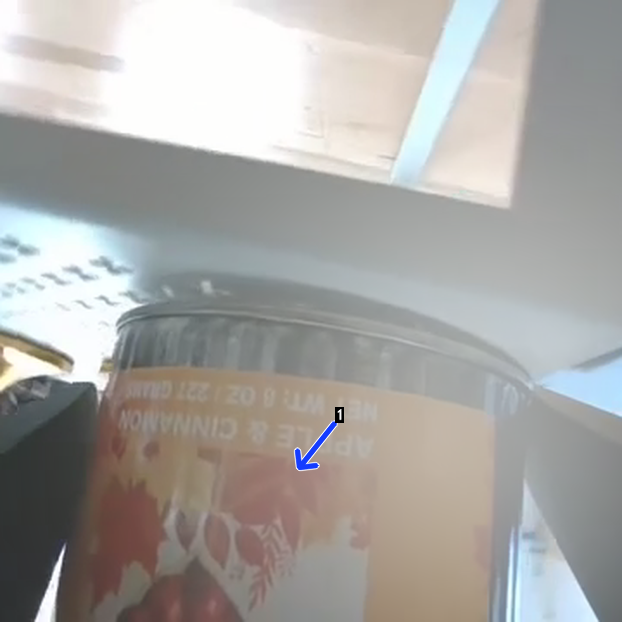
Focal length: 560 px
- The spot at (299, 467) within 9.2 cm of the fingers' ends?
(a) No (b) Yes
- b
